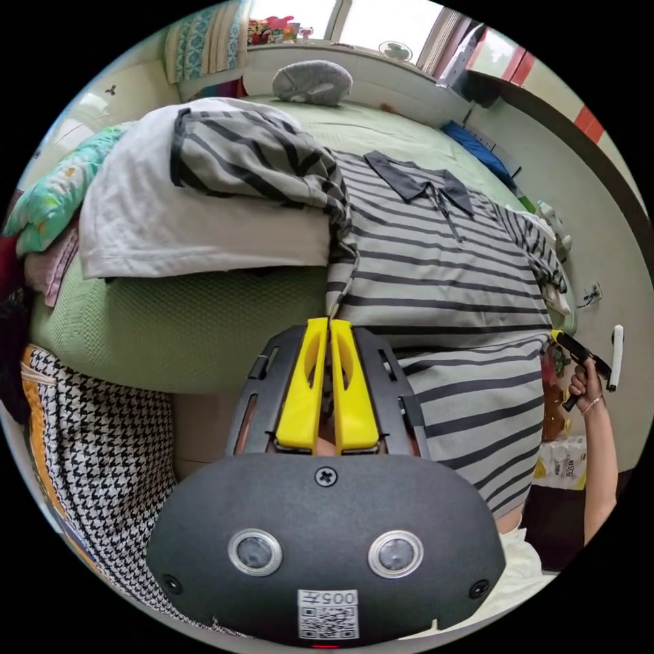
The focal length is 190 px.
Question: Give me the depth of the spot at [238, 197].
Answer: 14.7 centimetres

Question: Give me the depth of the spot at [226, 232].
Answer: 15.9 centimetres

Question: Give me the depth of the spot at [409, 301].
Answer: 25.4 centimetres

